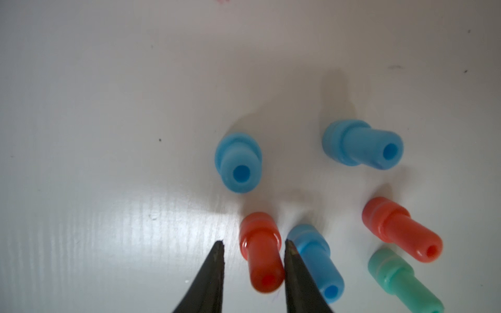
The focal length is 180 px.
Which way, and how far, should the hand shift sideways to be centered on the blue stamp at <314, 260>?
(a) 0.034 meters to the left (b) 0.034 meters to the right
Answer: (b)
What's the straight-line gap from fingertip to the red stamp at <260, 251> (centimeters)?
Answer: 0.6 centimeters
